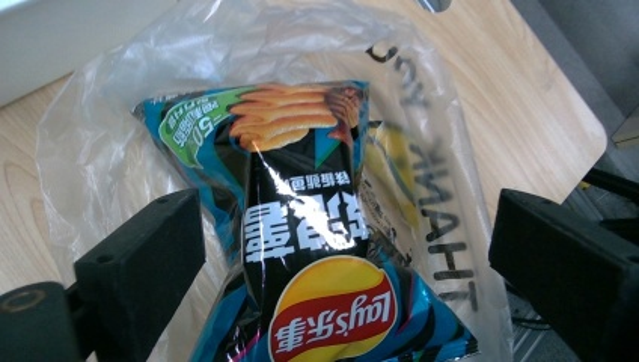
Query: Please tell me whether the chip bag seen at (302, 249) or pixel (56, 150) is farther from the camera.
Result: pixel (56, 150)
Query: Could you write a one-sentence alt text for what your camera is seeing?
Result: A shiny snack packet lies on a clear plastic carrier bag on a wooden surface, between two gripper jaws.
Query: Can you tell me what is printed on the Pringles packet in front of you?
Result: It's a Lay's packet, not Pringles.
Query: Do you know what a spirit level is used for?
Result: Checking whether a surface is level or plumb.
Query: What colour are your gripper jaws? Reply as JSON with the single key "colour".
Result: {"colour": "black"}
